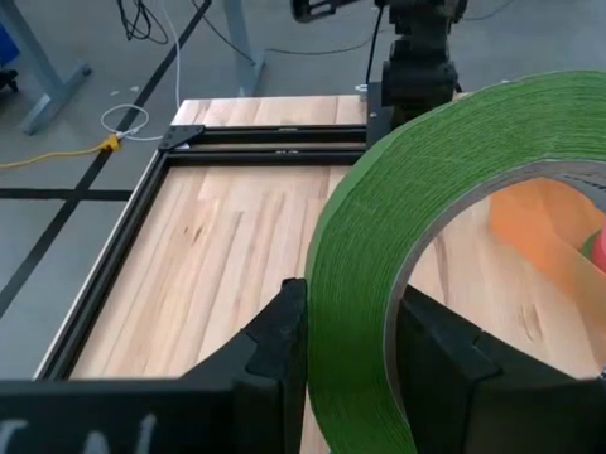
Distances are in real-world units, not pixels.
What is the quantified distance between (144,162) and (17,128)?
37.55 inches

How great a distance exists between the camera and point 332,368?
0.092m

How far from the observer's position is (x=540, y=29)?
2.493 meters

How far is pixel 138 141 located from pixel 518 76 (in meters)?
2.078

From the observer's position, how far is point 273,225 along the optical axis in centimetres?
53.4

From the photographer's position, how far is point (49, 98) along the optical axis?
8.008 ft

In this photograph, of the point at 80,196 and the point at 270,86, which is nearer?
the point at 80,196

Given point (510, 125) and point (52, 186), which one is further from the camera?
point (52, 186)

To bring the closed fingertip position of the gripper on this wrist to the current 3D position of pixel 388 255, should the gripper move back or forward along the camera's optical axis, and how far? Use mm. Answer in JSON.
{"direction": "back", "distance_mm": 19}

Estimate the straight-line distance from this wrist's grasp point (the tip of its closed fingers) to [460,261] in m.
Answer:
0.395

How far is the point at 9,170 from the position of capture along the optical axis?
6.956ft

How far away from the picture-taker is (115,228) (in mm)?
540

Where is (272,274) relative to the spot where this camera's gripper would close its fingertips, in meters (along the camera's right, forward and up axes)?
(-0.049, 0.373, -0.036)

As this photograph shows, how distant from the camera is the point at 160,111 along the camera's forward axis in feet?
7.667

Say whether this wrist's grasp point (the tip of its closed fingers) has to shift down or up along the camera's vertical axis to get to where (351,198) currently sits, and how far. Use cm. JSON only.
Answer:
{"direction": "up", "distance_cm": 2.6}

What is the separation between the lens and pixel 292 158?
1.972 ft

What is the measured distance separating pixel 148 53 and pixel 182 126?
254.7 cm

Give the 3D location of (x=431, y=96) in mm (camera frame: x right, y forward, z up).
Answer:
(153, 484, 156)

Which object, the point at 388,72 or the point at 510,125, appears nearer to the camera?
the point at 510,125

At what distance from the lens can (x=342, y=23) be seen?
2826mm

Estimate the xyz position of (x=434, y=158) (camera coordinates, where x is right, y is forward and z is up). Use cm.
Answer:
(2.9, 8.9, 1.5)

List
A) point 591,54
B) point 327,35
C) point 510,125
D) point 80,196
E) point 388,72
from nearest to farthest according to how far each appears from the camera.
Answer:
1. point 510,125
2. point 388,72
3. point 80,196
4. point 591,54
5. point 327,35

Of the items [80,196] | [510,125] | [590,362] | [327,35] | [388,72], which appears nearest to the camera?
[510,125]

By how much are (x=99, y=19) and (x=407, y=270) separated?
394.9 centimetres

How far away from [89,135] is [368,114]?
2093 mm

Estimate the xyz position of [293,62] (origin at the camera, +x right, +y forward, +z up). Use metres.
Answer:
(-0.057, 2.534, 1.017)

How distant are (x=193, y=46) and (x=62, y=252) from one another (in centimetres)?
176.5
